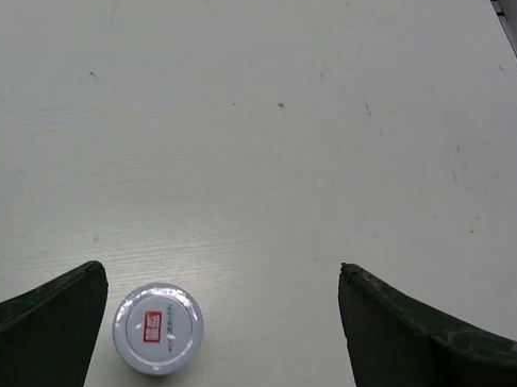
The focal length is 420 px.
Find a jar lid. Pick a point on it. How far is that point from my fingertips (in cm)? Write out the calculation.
Where the fingertips would meet: at (220, 272), depth ≈ 14.9 cm
Jar lid: at (156, 330), depth ≈ 27.9 cm
Forward = object depth - fingertip depth = 27.9 - 14.9 = 13.0 cm
Right of the fingertips ≈ -4.7 cm
Down from the fingertips ≈ 5.3 cm
Total distance = √(forward² + right² + down²) = √(13.0² + (-4.7)² + 5.3²) = 14.8 cm
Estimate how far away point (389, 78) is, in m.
0.528
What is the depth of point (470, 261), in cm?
47.0
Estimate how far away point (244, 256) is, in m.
0.410
